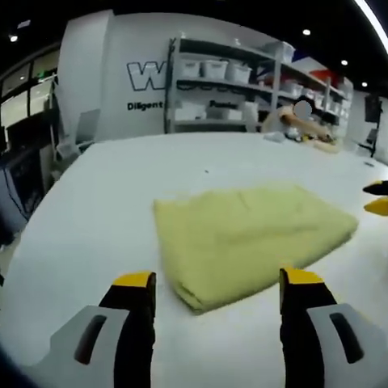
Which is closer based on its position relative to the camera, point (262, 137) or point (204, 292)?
point (204, 292)

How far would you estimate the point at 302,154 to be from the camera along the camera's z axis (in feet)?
2.34

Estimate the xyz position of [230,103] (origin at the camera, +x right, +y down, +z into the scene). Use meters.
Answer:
(0.564, -1.539, 2.570)

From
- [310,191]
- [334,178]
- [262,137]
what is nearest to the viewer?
[310,191]

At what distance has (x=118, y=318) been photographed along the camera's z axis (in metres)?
0.06

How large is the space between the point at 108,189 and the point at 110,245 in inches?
7.54

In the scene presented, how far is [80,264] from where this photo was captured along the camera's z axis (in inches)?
7.70

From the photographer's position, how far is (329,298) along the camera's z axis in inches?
2.09

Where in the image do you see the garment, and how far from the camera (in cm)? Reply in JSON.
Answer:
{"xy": [247, 234], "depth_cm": 24.3}

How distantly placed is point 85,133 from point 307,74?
3.49 m

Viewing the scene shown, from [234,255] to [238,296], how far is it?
61 mm

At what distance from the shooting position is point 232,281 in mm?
172

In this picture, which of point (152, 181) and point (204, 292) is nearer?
point (204, 292)

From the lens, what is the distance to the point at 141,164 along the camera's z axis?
20.51 inches

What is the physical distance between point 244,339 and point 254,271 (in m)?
0.09

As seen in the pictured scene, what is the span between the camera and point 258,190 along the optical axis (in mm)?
371

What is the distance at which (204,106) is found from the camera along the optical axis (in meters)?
2.17

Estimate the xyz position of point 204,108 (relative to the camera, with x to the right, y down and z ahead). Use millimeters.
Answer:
(110, -1193, 2177)

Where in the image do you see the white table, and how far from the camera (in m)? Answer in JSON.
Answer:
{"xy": [102, 202], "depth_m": 0.336}
